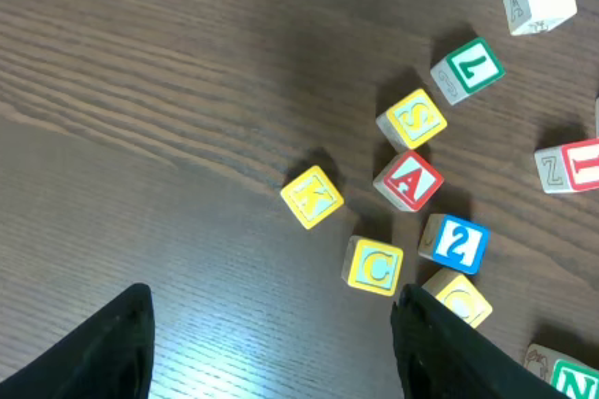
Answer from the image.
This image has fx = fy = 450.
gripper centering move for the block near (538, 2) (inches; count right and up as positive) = [7.0, 1.3]
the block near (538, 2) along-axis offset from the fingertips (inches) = 9.3
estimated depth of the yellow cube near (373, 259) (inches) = 10.9
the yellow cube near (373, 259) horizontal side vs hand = right
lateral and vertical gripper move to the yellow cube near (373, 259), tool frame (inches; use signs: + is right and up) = [2.6, -4.3]
